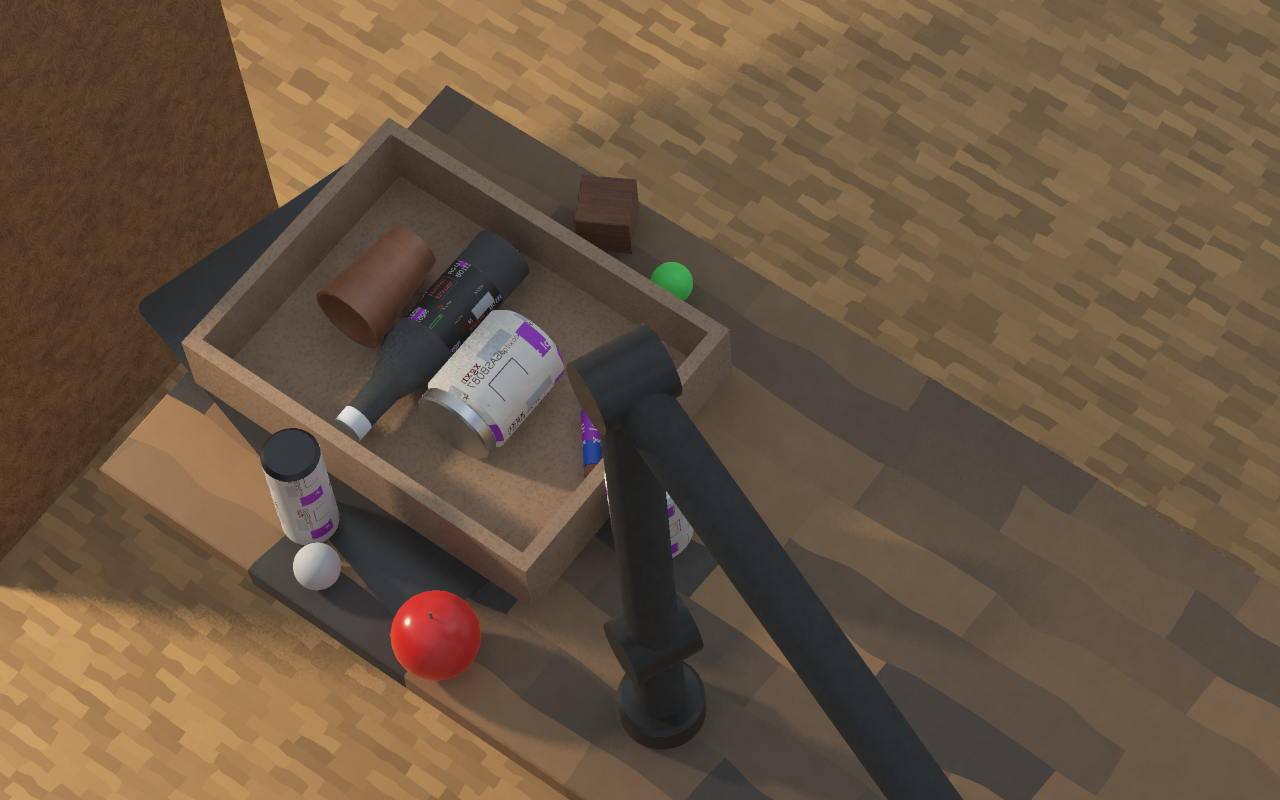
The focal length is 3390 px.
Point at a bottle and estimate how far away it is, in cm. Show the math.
Location: (436, 328)
Opposite edges: (343, 433), (511, 245)
Size in the image = sqrt((511 - 343)**2 + (433 - 245)**2) = 252 px
Real size ~ 23.7 cm
Depth = focal length * real size / size in the image = 3390 * 23.7 / 252 = 318.8 cm
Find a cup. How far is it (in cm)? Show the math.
Location: (377, 286)
Opposite edges: (338, 328), (424, 242)
Size in the image = sqrt((424 - 338)**2 + (328 - 242)**2) = 122 px
Real size ~ 11.7 cm
Depth = focal length * real size / size in the image = 3390 * 11.7 / 122 = 325.1 cm
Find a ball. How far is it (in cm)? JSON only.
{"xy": [317, 566], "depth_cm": 301.4}
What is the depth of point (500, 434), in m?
3.052
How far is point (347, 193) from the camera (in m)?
3.181
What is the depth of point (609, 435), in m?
2.481
